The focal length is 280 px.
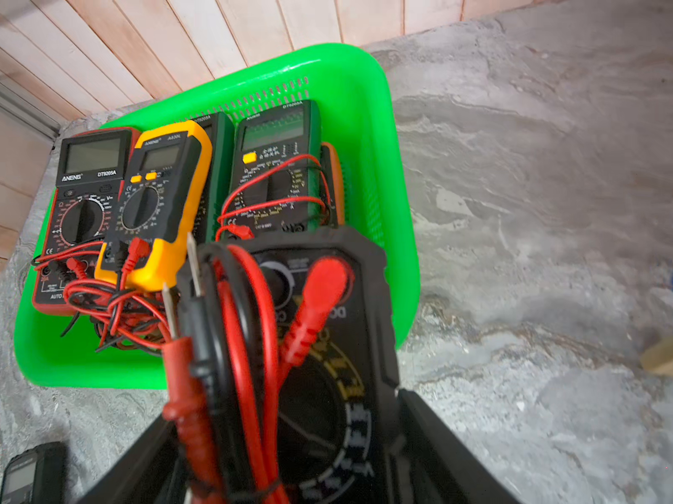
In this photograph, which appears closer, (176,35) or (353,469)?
(353,469)

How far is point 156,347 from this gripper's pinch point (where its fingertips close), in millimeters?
140

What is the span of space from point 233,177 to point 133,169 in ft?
0.289

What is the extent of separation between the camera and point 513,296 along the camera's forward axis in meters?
0.256

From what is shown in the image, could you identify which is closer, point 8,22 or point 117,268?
point 117,268

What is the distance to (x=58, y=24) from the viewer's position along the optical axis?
1.147ft

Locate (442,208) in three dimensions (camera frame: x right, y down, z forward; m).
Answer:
(0.100, -0.040, 0.290)

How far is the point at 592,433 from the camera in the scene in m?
0.223

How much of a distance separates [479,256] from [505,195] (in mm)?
60

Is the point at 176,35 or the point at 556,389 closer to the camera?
the point at 556,389

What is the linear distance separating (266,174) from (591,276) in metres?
0.266

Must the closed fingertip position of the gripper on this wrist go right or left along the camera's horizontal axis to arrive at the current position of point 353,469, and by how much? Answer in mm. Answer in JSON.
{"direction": "right", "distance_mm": 17}

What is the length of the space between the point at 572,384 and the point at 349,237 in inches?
9.54

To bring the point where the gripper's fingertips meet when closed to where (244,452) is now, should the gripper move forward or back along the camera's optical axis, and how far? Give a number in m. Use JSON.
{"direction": "back", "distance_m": 0.032}

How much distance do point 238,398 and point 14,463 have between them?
1.449 feet

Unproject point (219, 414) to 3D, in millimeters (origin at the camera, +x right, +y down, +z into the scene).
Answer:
(-27, 35, 62)

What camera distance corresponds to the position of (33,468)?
26.6cm

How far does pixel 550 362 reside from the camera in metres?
0.239

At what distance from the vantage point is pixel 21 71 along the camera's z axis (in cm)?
40.7

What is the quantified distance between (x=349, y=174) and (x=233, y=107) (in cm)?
14.0

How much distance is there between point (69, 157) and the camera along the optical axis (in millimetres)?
267

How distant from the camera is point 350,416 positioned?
0.247 ft

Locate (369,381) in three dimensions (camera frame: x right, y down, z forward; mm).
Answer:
(8, 32, 78)

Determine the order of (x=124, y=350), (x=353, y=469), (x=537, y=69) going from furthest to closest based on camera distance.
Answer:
(x=537, y=69) → (x=124, y=350) → (x=353, y=469)

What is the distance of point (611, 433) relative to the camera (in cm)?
22.1

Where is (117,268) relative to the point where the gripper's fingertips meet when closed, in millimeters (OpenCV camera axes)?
(-142, -39, 85)

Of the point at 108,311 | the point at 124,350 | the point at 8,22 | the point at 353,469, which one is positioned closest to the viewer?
the point at 353,469
